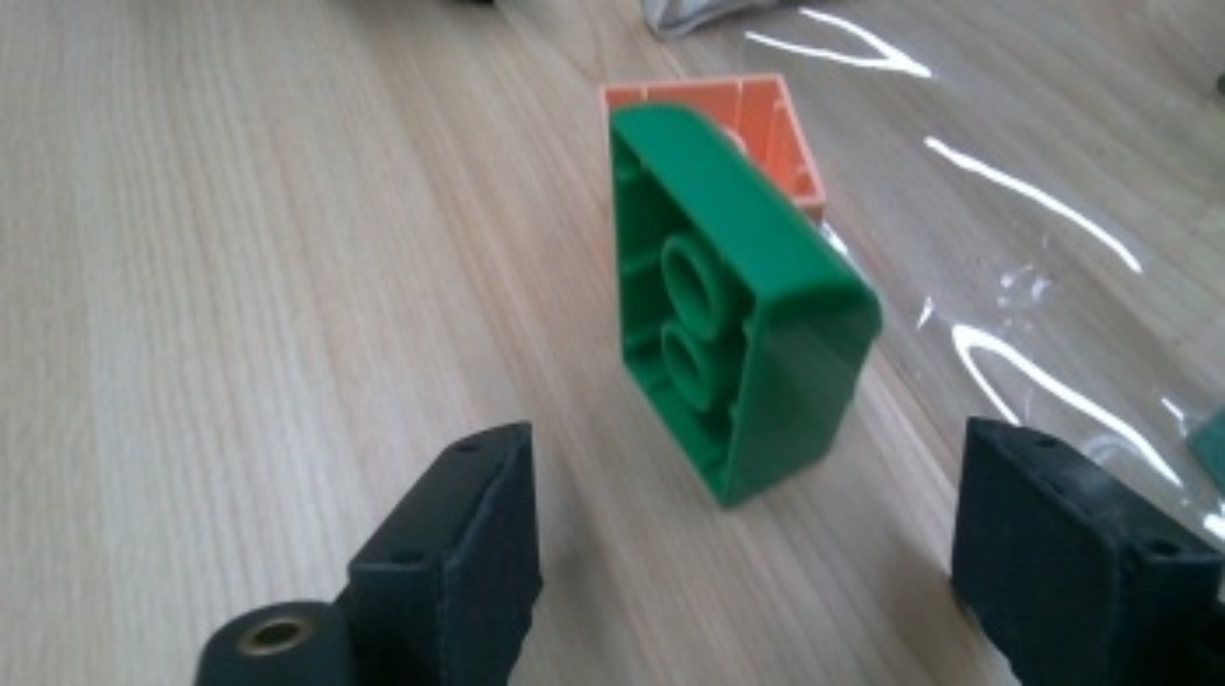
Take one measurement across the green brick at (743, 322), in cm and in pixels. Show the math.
Physical size ~ 5.0 cm
Edge pixels: (609, 129), (827, 442)
Size in pixels = sqrt((827 - 609)**2 + (442 - 129)**2) = 381 px
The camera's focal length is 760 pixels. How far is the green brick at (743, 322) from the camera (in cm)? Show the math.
Depth = focal length * physical size / size in pixels = 760 * 5.0 / 381 = 10.0 cm
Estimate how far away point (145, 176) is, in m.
0.145
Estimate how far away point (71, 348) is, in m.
0.125
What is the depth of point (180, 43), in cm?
16.7
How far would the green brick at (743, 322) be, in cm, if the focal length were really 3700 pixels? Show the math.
Depth = focal length * physical size / size in pixels = 3700 * 5.0 / 381 = 48.6 cm
